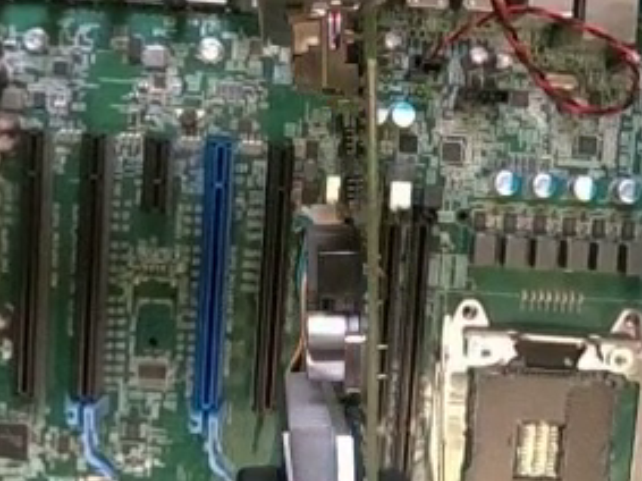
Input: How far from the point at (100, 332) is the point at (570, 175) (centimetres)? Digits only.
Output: 16.7
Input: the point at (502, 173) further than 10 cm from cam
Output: yep
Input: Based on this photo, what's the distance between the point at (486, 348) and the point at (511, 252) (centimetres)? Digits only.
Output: 3.3
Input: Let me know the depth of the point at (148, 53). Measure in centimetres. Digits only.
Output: 29.2
